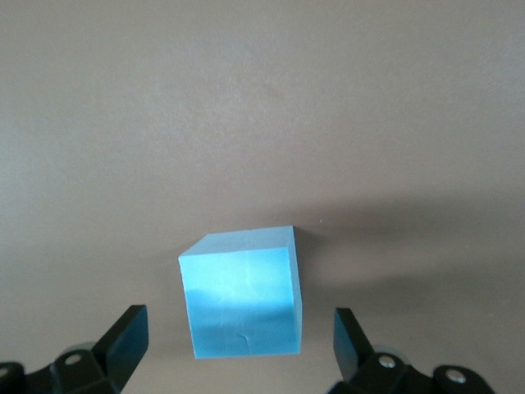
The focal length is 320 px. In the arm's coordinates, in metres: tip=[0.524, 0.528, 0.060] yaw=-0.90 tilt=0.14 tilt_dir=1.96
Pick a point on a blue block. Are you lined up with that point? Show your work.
Blue block: pixel (242, 294)
Spot straight below the gripper: (244, 311)
Error right in the picture ≈ -0.002 m
Error up in the picture ≈ 0.009 m
Picture right, in the arm's axes = (cos(yaw), sin(yaw)) = (cos(-0.90), sin(-0.90)) = (0.622, -0.783)
Picture up, in the arm's axes = (-sin(yaw), cos(yaw)) = (0.783, 0.622)
Move = error right × picture right + error up × picture up = -0.002 × (0.622, -0.783) + 0.009 × (0.783, 0.622) = (0.006, 0.007) m
New position = tip + move = (0.524, 0.528) + (0.006, 0.007) = (0.530, 0.535) m
Length of the move = √(0.006² + 0.007²) = 0.009 m
Lined up (within 0.02 m)? 0.009 < 0.02, so yes
